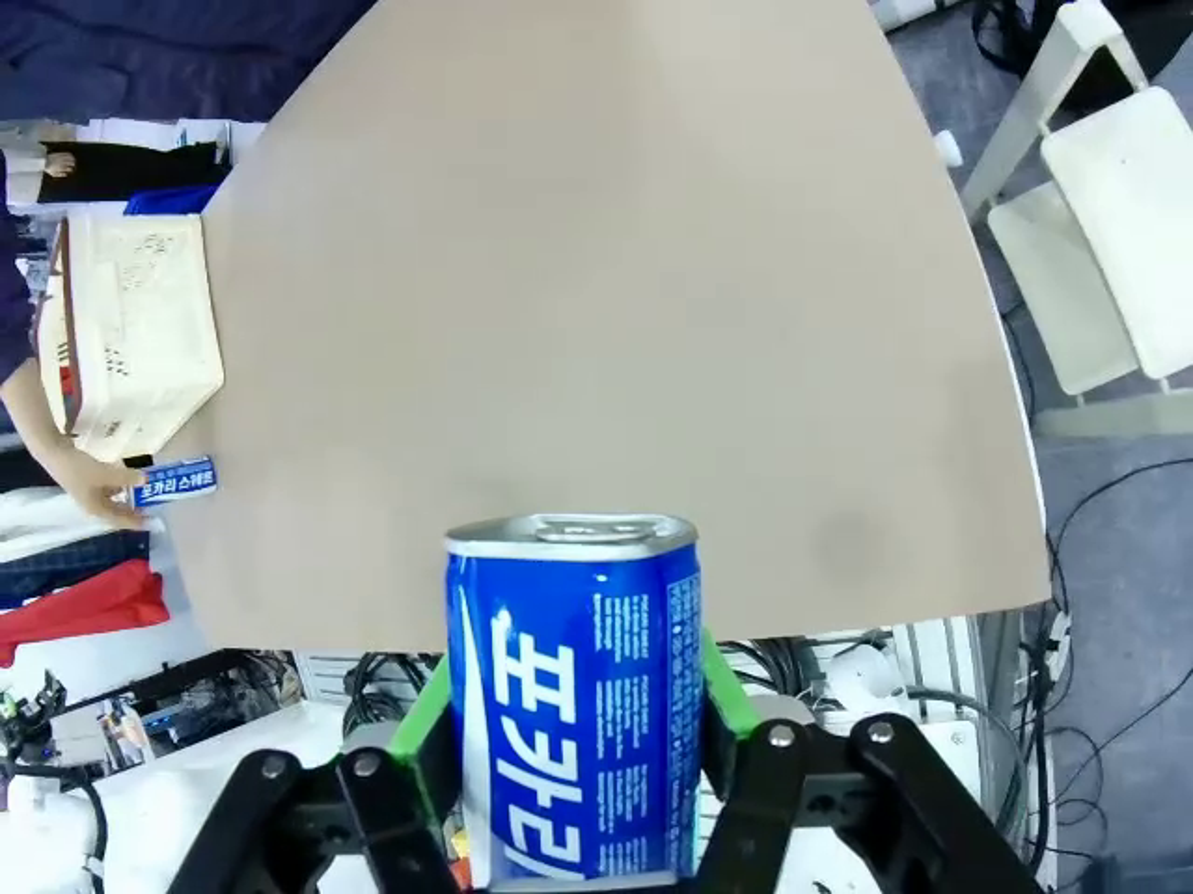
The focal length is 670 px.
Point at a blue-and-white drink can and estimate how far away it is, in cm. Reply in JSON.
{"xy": [575, 697], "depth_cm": 9.7}
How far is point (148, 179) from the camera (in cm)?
207.5
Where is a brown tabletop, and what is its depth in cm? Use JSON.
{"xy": [616, 259], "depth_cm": 40.3}
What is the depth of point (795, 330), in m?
0.346
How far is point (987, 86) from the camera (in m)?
0.923
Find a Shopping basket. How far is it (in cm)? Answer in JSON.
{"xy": [133, 310], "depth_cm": 66.3}
